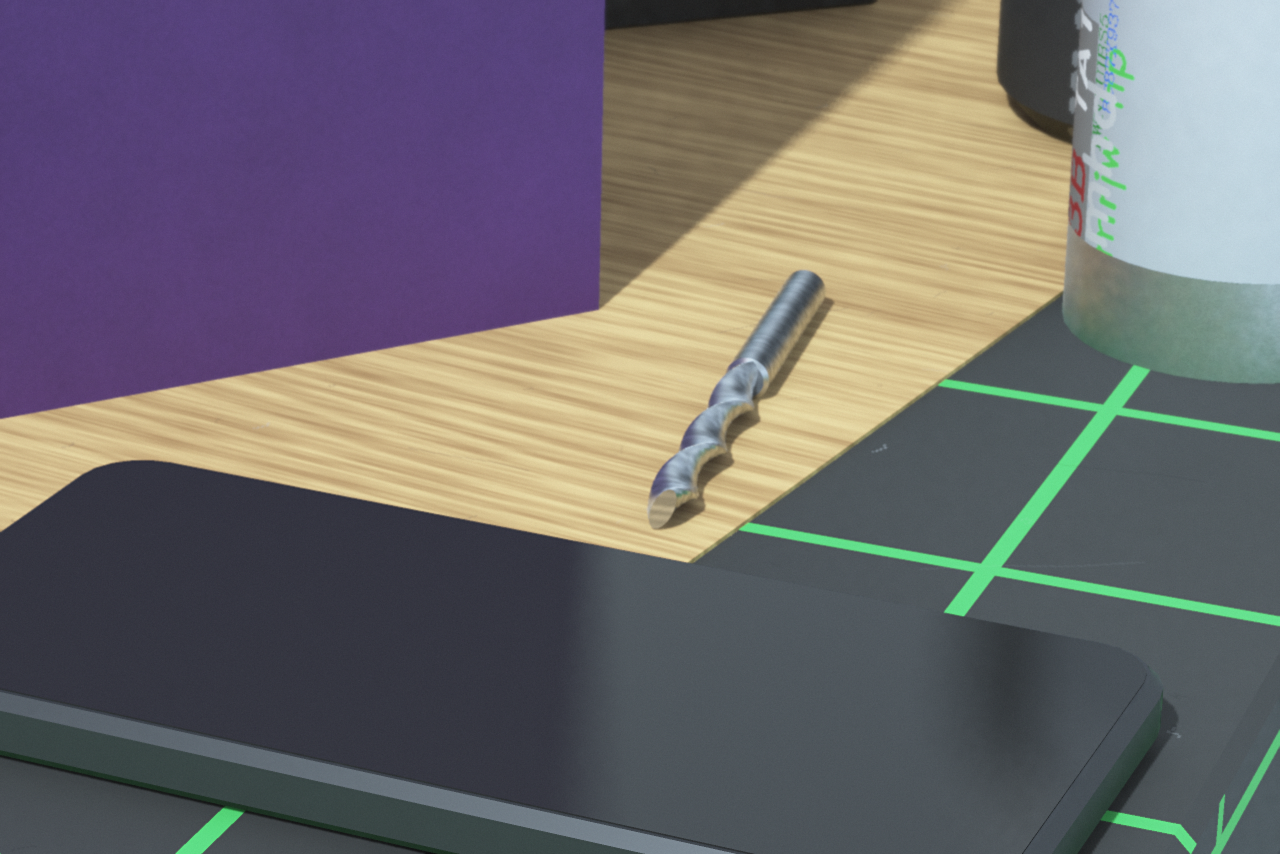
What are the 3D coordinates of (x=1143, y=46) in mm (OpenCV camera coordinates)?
(70, -53, 569)

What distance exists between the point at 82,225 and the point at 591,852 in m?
0.15

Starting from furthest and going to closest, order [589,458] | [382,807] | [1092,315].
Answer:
[1092,315] > [589,458] > [382,807]

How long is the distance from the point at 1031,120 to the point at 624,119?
0.07 meters

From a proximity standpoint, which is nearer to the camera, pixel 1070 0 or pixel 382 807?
pixel 382 807

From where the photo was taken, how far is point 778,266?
0.62m

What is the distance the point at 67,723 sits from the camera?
0.46 meters

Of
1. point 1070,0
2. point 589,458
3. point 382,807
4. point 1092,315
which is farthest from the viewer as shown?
point 1070,0

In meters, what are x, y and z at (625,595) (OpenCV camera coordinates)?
(-0.002, 0.020, 0.489)

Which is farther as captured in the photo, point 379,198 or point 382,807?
point 379,198

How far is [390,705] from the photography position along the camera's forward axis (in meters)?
0.46

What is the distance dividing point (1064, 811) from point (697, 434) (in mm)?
117

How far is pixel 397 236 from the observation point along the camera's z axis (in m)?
0.58

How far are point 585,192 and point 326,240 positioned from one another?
0.04 meters

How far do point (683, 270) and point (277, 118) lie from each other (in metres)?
0.08

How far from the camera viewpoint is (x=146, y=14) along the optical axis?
0.55 metres

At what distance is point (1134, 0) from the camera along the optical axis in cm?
56.8

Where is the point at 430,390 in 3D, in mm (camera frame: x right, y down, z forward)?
(-29, -5, 569)

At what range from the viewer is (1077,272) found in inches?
23.34

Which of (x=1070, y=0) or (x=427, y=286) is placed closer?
(x=427, y=286)

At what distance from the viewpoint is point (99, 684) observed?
0.46m

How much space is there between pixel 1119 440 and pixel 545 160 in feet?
0.30

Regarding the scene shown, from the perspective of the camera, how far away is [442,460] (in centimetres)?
54.7
